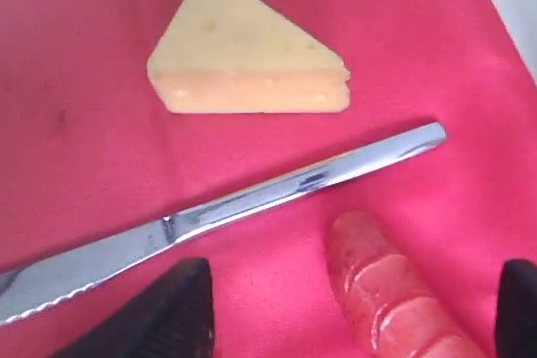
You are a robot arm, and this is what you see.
lens-to-sausage seen at (407, 331) distance = 178 mm
the sausage seen at (407, 331) in-plane fingertip correction = 16 mm right, 44 mm down
